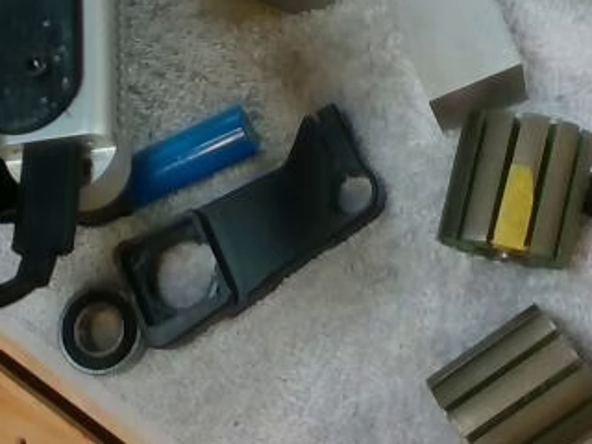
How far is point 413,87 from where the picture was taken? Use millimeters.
380
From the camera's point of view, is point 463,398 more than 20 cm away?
yep
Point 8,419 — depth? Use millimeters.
394
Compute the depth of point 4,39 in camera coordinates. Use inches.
9.0
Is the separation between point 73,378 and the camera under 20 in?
yep
